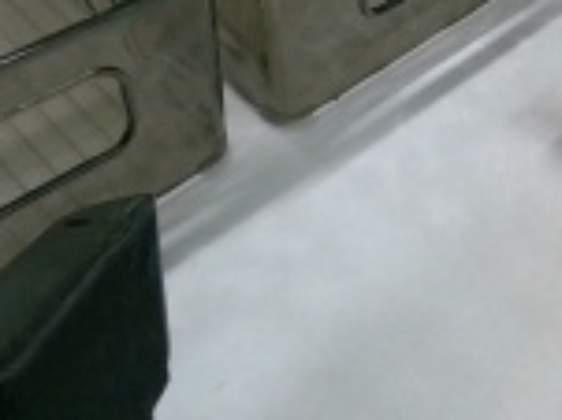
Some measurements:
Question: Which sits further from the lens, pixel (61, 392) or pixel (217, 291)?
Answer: Probably pixel (217, 291).

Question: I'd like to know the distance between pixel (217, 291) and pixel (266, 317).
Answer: approx 0.017 meters

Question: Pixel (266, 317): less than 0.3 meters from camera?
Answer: Yes

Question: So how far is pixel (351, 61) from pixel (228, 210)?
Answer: They're about 0.067 meters apart.

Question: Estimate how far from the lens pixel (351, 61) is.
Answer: Looks like 0.274 meters.

